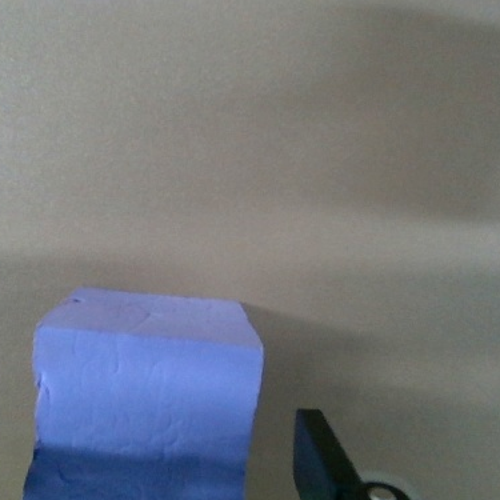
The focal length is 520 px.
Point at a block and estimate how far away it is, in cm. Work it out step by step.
Position in the image: (150, 379)
Endpoints: (37, 413), (249, 432)
Apparent size = √((249 - 37)² + (432 - 413)²) = 213 px
Actual size ≈ 5.4 cm
Depth = focal length × actual size / apparent size = 520 × 5.4 / 213 = 13.2 cm
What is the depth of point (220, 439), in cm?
12.8
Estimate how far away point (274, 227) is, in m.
0.183
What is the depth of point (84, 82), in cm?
18.1
